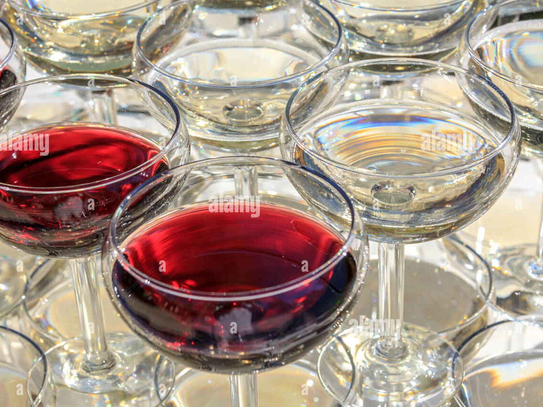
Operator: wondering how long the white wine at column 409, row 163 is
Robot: The object referred to as the white wine at column 409, row 163 is roughly 0.084 m long.
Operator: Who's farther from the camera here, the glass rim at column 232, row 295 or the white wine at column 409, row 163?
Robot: Of the pair the glass rim at column 232, row 295 and the white wine at column 409, row 163, the one farther out is the white wine.
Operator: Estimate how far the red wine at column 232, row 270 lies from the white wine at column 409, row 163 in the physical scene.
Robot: The vector from the white wine at column 409, row 163 to the red wine at column 232, row 270 has a length of 0.099 m.
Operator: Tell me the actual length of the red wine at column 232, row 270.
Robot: Measured along its longest side, the red wine at column 232, row 270 is about 0.084 m.
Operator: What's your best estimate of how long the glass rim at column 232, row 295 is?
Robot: At its longest, the glass rim at column 232, row 295 measures roughly 0.089 m.
